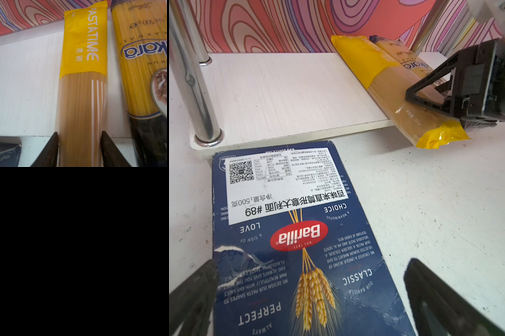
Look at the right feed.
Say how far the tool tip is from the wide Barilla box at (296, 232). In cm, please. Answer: About 6.8 centimetres.
